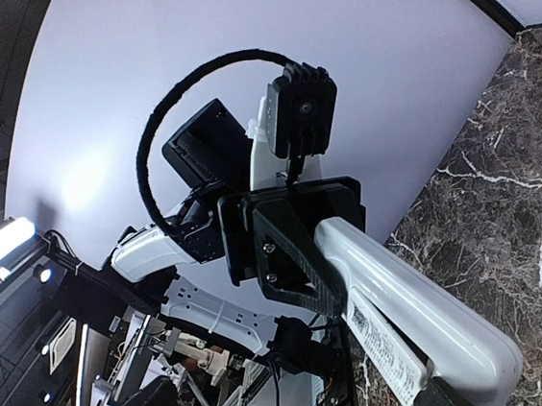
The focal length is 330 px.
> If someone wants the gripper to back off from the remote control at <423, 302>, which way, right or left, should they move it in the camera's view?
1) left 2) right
1
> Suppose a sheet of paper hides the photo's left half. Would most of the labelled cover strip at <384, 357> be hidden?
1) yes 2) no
2
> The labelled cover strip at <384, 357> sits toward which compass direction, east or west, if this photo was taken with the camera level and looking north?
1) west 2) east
2
